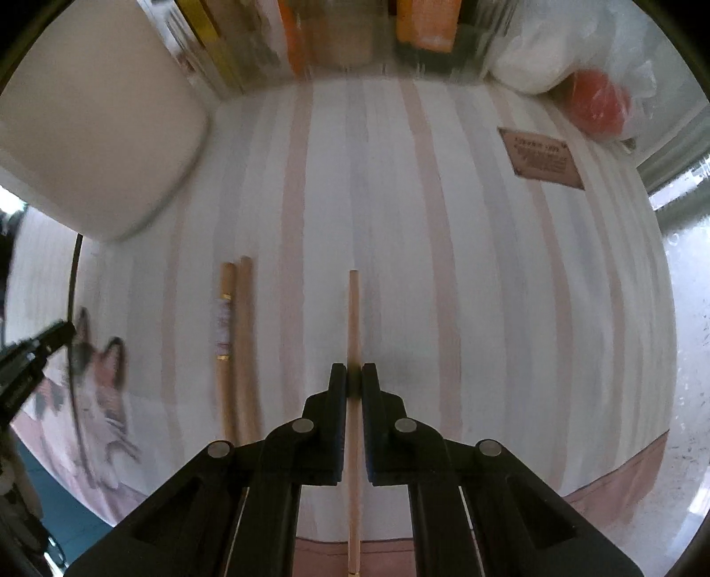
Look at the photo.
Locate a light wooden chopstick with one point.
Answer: (353, 311)
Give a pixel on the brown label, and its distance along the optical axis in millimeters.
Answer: (541, 160), 127 mm
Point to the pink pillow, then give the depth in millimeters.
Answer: I don't see a pink pillow.
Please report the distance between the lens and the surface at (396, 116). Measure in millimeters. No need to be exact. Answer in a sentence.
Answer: I'd estimate 135 mm.
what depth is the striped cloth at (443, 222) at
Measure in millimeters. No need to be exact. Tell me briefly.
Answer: Around 125 mm.
